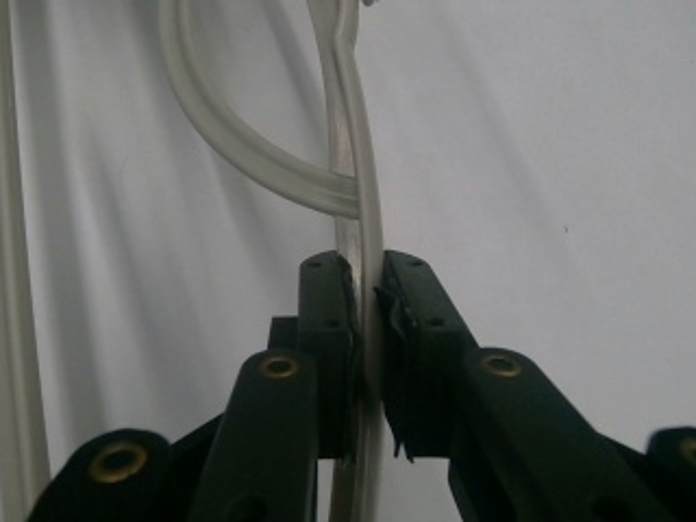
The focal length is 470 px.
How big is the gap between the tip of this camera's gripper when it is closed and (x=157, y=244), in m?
0.08

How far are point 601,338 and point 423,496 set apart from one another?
0.11 meters

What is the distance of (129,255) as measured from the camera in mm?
153

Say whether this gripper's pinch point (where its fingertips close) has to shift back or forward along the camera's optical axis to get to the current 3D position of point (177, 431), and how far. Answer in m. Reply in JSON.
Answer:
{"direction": "forward", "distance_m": 0.031}

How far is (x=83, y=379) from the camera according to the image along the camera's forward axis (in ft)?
0.45

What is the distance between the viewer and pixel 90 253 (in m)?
0.15

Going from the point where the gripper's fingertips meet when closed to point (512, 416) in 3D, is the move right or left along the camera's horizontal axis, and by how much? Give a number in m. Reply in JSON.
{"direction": "right", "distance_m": 0.019}

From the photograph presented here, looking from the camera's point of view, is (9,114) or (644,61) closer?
(9,114)

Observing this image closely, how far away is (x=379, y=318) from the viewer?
0.09 m

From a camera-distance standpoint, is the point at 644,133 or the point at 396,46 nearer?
the point at 396,46

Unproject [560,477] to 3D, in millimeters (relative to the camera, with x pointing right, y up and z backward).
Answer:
(23, -24, -53)

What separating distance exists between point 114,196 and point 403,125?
12.6 centimetres

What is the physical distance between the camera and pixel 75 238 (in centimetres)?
14.8

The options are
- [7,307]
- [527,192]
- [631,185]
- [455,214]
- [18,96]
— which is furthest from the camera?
[631,185]

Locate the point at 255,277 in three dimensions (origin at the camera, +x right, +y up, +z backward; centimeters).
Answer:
(-3.3, -0.6, -16.8)

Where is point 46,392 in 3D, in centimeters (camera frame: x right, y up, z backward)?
(-8.6, -3.8, -12.9)

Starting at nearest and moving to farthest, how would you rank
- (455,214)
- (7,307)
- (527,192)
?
(7,307)
(455,214)
(527,192)

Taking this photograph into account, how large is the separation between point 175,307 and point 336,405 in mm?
94

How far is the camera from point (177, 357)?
150 mm

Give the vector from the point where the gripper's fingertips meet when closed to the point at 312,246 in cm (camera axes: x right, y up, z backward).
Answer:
(-1.6, 1.2, -6.7)

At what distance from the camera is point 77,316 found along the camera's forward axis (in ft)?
0.47

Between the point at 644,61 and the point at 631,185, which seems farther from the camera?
the point at 644,61

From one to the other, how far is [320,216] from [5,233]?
10.5cm

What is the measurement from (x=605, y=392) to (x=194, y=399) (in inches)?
6.90

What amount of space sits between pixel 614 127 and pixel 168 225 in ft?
0.81

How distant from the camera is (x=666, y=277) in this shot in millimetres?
251

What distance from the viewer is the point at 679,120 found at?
29.8 centimetres
